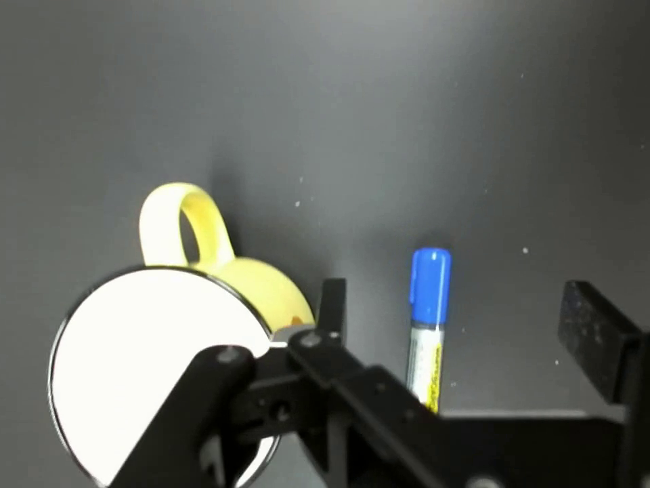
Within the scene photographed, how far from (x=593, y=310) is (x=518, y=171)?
0.417ft

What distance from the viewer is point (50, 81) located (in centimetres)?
28.7

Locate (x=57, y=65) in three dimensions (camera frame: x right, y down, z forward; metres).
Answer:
(-0.145, -0.098, 0.286)

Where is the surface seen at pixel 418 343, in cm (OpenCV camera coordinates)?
(4.9, 5.3, 25.7)

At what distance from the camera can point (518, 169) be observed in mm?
246

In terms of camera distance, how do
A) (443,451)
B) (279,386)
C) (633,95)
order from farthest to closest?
1. (633,95)
2. (279,386)
3. (443,451)

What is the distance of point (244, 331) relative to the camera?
0.615 feet

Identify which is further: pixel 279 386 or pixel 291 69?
pixel 291 69

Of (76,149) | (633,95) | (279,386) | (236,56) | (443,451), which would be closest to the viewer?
(443,451)

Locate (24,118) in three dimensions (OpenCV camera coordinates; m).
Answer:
(-0.166, -0.070, 0.292)

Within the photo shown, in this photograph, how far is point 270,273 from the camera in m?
0.256

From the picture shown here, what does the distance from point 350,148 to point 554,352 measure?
151mm

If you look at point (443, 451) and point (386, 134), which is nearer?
point (443, 451)

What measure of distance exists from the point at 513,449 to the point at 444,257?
17.1 centimetres

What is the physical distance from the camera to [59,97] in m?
0.287

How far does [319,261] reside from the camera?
26.9cm

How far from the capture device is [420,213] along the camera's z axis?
0.844ft

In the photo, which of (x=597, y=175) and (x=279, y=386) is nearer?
(x=279, y=386)

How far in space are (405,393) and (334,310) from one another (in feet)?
0.156

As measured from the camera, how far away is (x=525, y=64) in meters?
0.241

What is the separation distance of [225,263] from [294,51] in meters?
0.116

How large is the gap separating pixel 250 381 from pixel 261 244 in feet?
0.550

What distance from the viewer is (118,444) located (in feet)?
0.652
